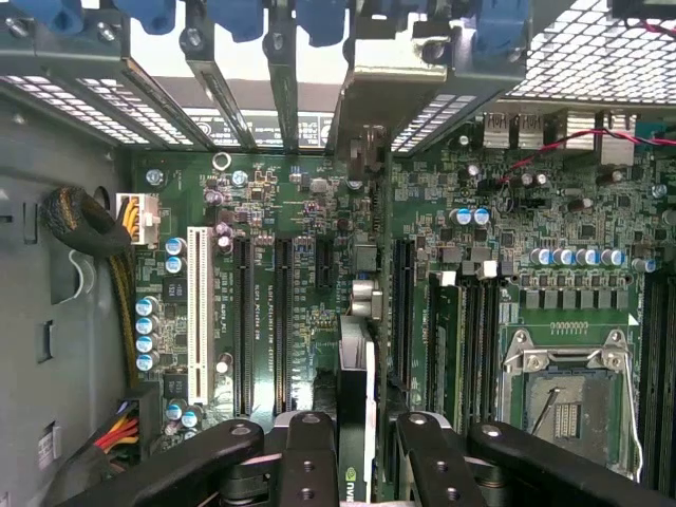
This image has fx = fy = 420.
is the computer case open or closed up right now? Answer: open
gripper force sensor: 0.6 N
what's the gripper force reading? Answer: 0.6 N
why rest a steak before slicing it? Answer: Resting helps the meat hold on to its juices when you cut it.
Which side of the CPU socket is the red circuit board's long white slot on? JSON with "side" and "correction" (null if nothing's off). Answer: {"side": "left", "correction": "the circuit board is green, not red"}
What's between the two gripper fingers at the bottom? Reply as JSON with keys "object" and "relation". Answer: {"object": "upright card with an NVIDIA label", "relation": "between the gripper fingers"}
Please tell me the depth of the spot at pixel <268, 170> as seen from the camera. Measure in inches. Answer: About 8.3 in
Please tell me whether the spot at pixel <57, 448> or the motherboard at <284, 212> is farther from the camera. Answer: The motherboard at <284, 212>
